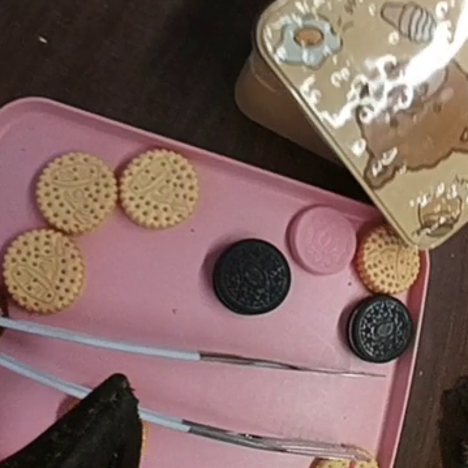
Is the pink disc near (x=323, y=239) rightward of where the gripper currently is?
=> Yes.
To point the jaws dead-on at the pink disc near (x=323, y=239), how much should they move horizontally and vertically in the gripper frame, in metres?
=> 0.021 meters right; 0.065 meters down.
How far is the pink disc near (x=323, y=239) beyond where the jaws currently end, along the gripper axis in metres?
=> 0.176 meters forward.
